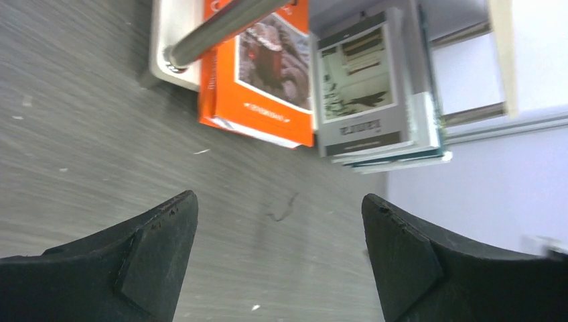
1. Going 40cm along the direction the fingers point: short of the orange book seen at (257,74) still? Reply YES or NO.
NO
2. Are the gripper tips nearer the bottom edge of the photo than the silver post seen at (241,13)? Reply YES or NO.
YES
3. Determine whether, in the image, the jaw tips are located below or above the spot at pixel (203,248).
above
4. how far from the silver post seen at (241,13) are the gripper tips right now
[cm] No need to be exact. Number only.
17
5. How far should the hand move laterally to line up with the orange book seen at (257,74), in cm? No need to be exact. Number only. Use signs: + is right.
-3
